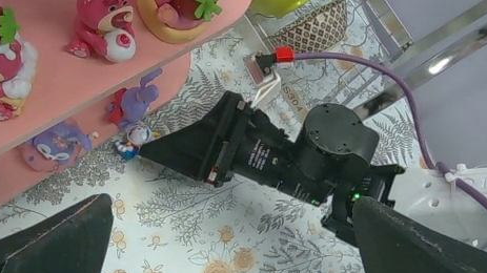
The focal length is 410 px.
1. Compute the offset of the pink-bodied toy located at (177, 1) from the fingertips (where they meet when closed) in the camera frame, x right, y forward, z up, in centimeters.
(-4.0, 14.0, 12.6)
